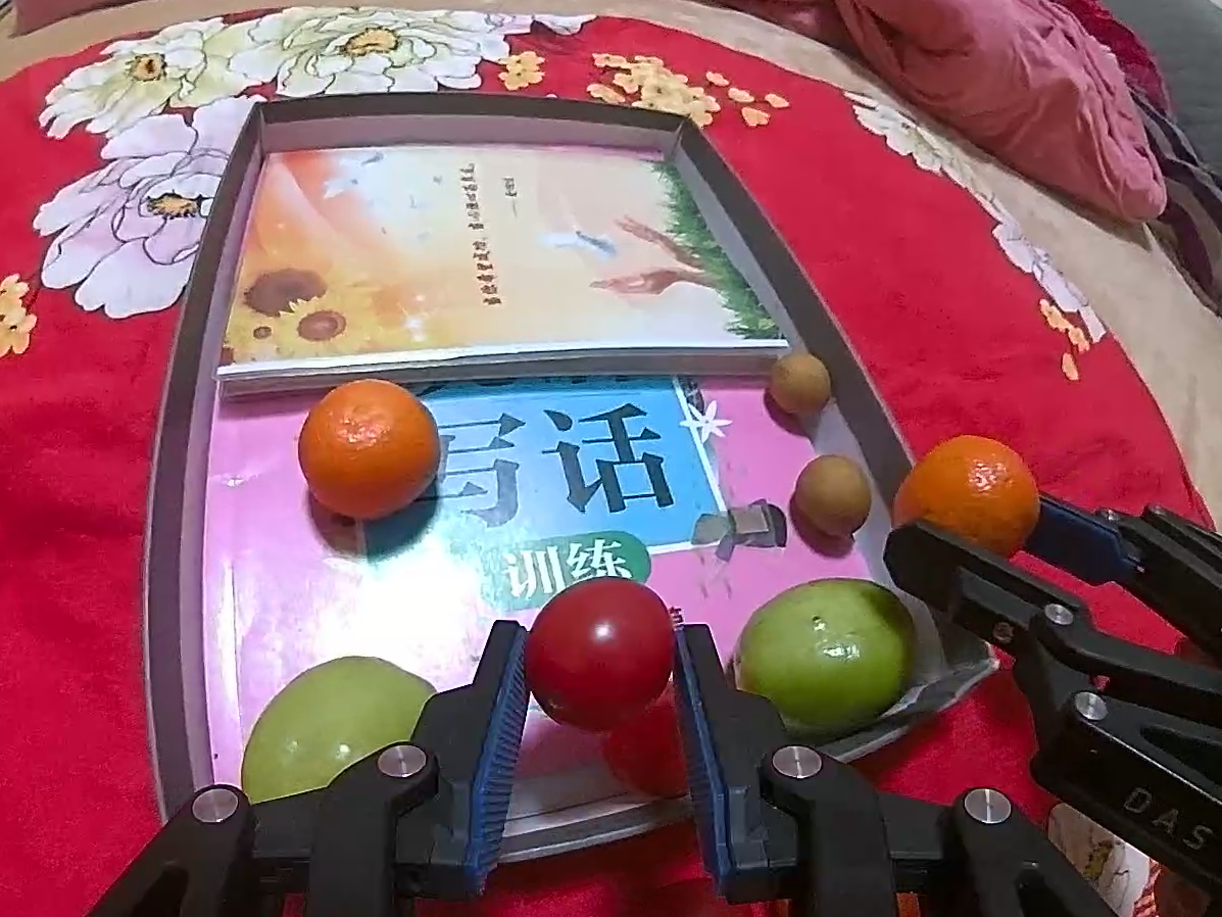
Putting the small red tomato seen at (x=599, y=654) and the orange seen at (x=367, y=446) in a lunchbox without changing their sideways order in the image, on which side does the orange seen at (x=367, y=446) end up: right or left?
left

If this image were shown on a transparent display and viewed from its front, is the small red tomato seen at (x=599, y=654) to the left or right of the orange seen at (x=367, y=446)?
right

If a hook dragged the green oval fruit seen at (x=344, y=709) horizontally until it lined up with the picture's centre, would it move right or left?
right

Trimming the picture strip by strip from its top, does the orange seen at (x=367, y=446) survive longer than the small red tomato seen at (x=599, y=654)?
no

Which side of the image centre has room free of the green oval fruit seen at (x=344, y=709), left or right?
right

